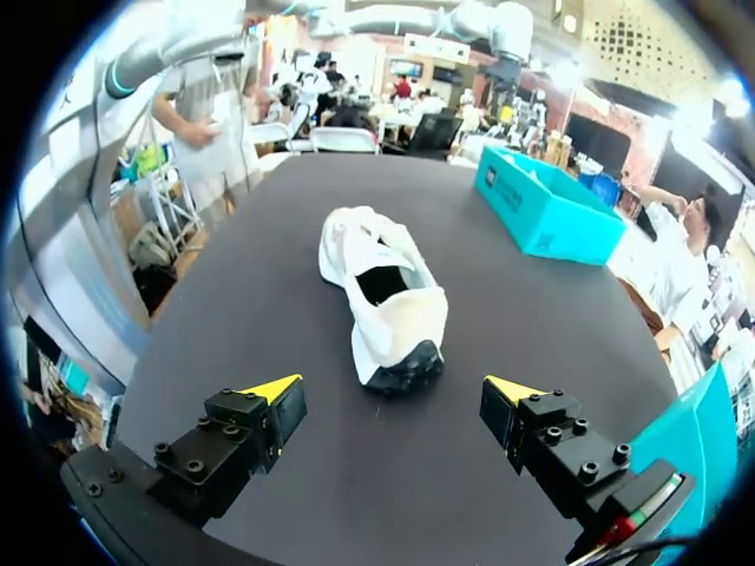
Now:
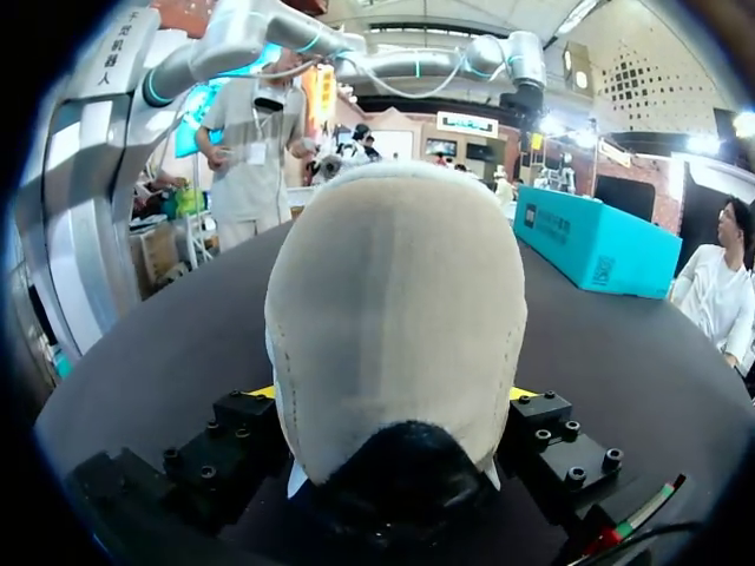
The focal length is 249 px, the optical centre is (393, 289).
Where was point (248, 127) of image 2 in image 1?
[210, 81]
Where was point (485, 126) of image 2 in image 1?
[455, 52]
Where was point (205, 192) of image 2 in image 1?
[165, 145]
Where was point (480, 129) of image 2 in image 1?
[450, 54]
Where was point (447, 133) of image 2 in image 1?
[414, 55]
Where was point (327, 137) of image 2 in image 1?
[285, 64]
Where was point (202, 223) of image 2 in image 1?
[164, 176]
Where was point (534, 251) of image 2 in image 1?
[490, 208]
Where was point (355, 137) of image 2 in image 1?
[317, 64]
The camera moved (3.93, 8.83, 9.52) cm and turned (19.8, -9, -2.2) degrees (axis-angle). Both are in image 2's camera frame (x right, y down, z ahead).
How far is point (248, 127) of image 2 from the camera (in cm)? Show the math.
In image 1: (210, 81)
Lens distortion: too large to triangulate
Estimated depth ≈ 74.3 cm
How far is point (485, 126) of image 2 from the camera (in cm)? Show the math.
In image 1: (455, 52)
Lens distortion: too large to triangulate
Estimated depth ≈ 495.0 cm
